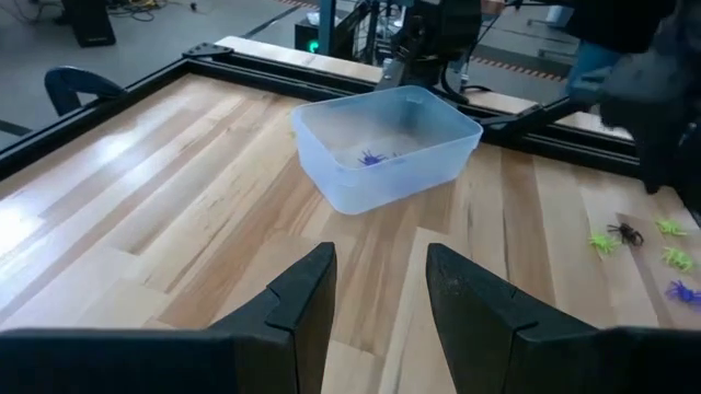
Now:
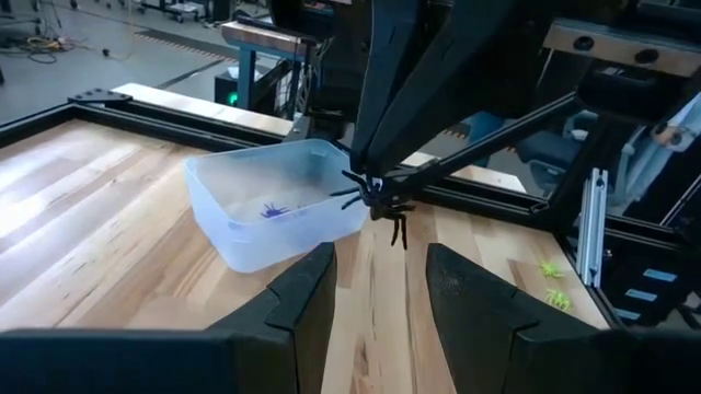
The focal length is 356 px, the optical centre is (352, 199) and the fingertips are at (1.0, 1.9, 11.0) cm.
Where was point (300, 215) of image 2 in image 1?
[399, 162]
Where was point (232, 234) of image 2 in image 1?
[340, 178]
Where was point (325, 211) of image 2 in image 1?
[423, 159]
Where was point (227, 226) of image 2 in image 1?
[335, 170]
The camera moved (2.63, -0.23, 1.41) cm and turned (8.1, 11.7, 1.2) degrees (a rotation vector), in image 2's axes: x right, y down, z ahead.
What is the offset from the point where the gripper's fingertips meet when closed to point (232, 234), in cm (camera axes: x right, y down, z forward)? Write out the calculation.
Match in image 1: (340, 178)
Lens distortion: small
With the camera's turn undone = (340, 178) rotated by (-8.1, -11.7, -1.2) degrees = (266, 230)
Disparity in x = 266 - 232 = 34 px
Pixels from centre = 266 - 352 = -86 px
Depth = (focal length * move right - pixels from centre * move ahead) / disparity = (356 * 2.63 - (-86) * 1.41) / 34 = (936.28 - (-121.26)) / 34 = 1057.54 / 34 = 31.1 cm
Right of the camera = (x - centre x) * depth / focal length = (232 - 352) * 31.1 / 356 = -10.5 cm
Down from the camera = (y - centre y) * depth / focal length = (234 - 199) * 31.1 / 356 = 3.1 cm
From the fingertips = (right, down, depth) - fingertips = (-10.5, 3.1, 31.1) - (1.0, 1.9, 11.0) = (-11.5, 1.2, 20.1) cm
Between the fingers? no
